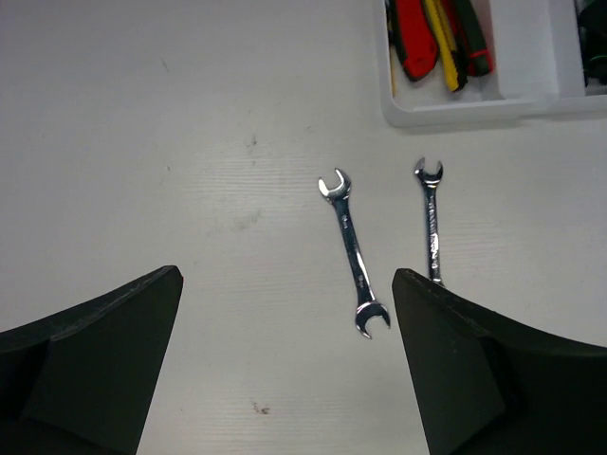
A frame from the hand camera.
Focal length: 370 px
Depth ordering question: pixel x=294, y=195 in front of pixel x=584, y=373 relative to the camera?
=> no
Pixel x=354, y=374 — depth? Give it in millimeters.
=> 365 millimetres
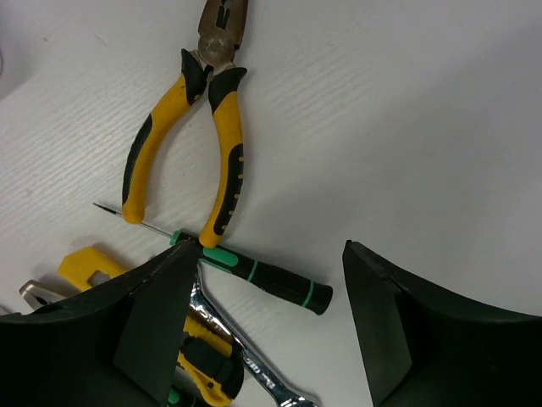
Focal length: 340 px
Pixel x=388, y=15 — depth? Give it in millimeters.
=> 172 millimetres
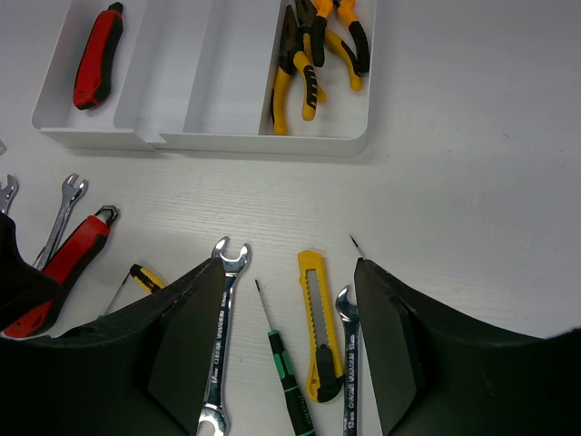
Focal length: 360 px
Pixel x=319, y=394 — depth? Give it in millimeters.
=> 293 millimetres
